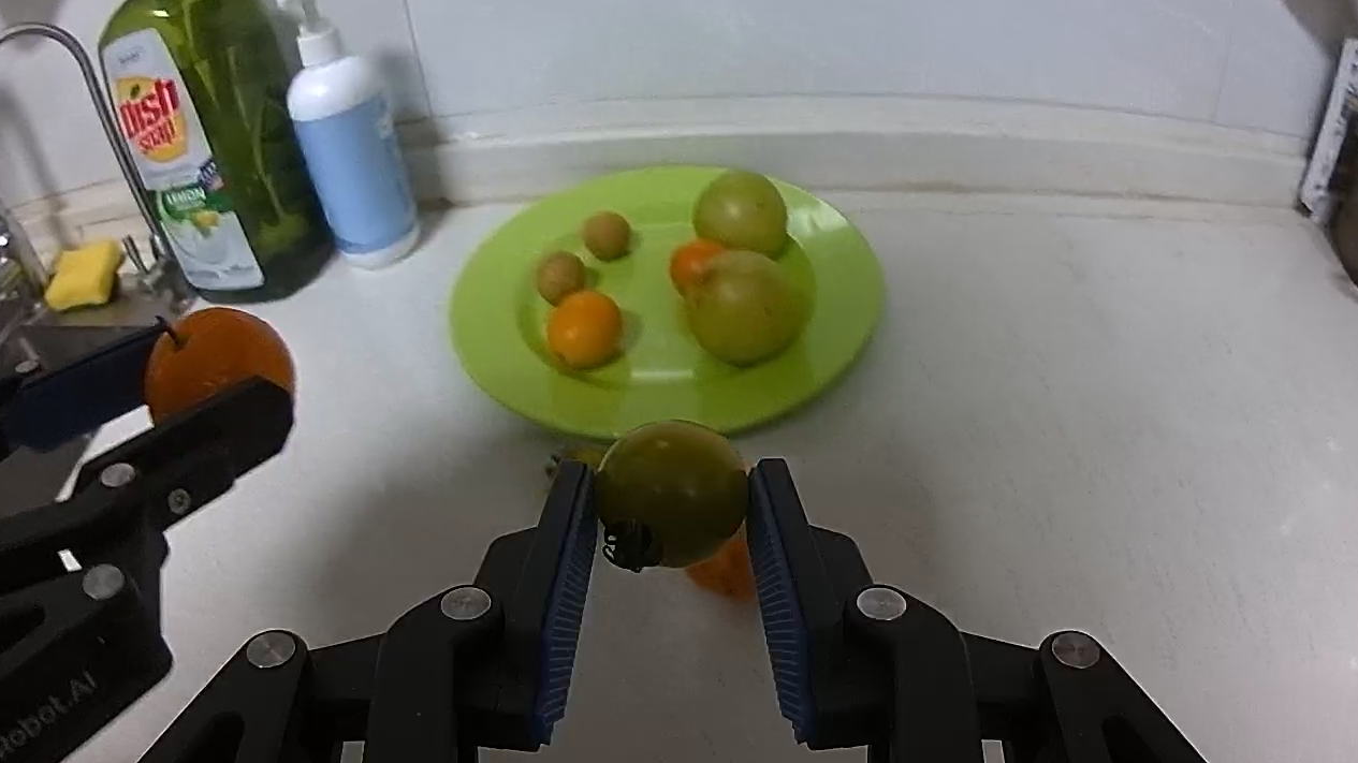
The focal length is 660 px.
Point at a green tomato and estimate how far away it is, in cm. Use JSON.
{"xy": [742, 208], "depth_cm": 33.5}
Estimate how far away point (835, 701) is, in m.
0.065
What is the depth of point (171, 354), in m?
0.118
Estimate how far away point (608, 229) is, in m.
0.365
